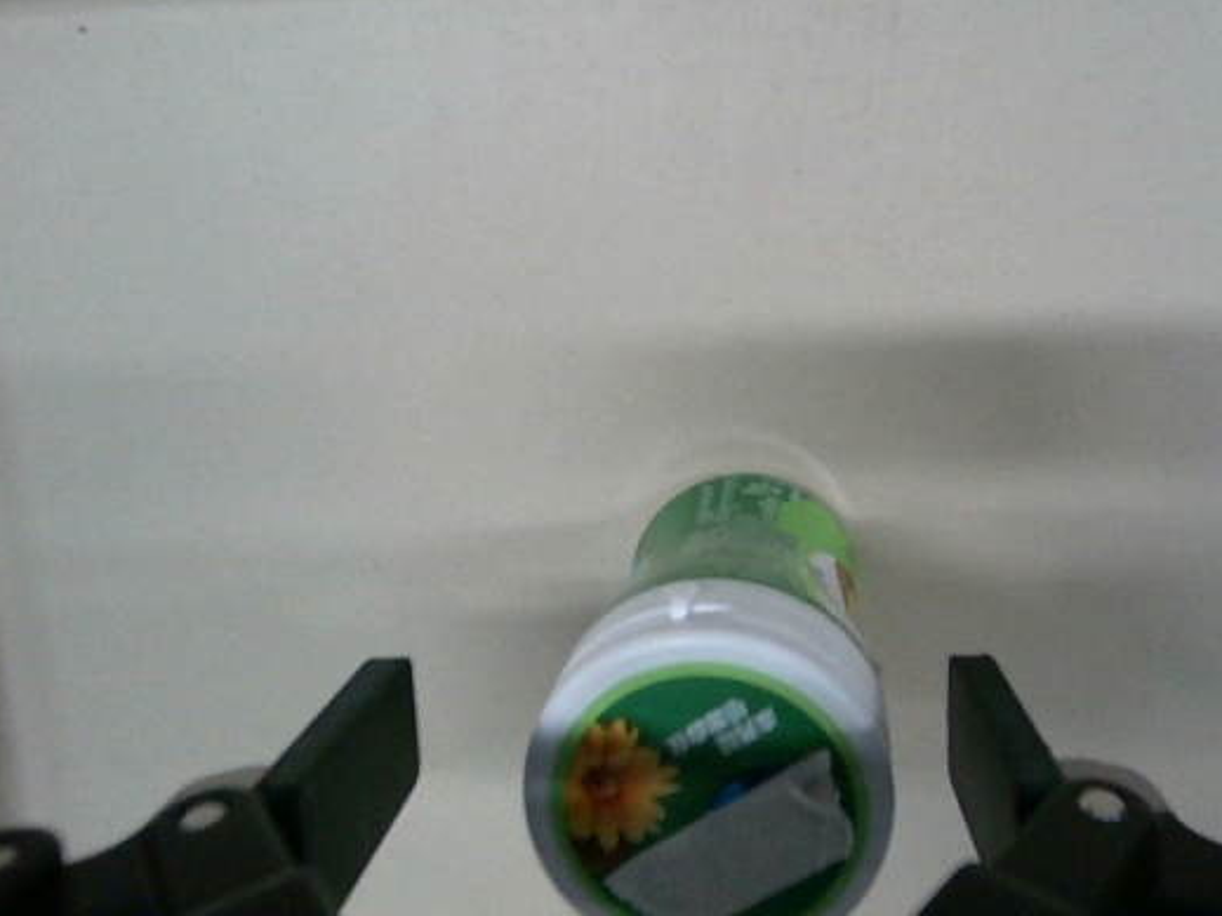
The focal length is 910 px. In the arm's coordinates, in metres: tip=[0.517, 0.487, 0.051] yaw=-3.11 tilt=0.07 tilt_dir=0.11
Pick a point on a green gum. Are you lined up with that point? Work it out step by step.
Green gum: pixel (712, 766)
Spot straight below the gripper: (686, 663)
Gap right in the image ≈ 0.008 m
Gap up in the image ≈ -0.002 m
Image right, in the arm's axes = (cos(yaw), sin(yaw)) = (cos(-3.11), sin(-3.11)) = (-1.000, -0.032)
Image up, in the arm's axes = (-sin(yaw), cos(yaw)) = (0.032, -1.000)
Move = gap right × image right + gap up × image up = 0.008 × (-1.000, -0.032) + (-0.002) × (0.032, -1.000) = (-0.008, 0.002) m
Goal = tip + move = (0.517, 0.487) + (-0.008, 0.002) = (0.509, 0.489) m
Length of the move = √((-0.008)² + 0.002²) = 0.008 m
Lined up (within 0.02 m)? 0.008 < 0.02, so yes
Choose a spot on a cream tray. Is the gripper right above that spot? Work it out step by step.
Cream tray: pixel (683, 140)
Spot straight below the gripper: (686, 663)
Gap right in the image ≈ -0.005 m
Gap up in the image ≈ 0.093 m
Image right, in the arm's axes = (cos(yaw), sin(yaw)) = (cos(-3.11), sin(-3.11)) = (-1.000, -0.032)
Image up, in the arm's axes = (-sin(yaw), cos(yaw)) = (0.032, -1.000)
Move = gap right × image right + gap up × image up = -0.005 × (-1.000, -0.032) + 0.093 × (0.032, -1.000) = (0.008, -0.093) m
Goal = tip + move = (0.517, 0.487) + (0.008, -0.093) = (0.525, 0.394) m
Length of the move = √(0.008² + (-0.093)²) = 0.093 m
Lined up (within 0.02 m)? 0.093 ≥ 0.02, so no
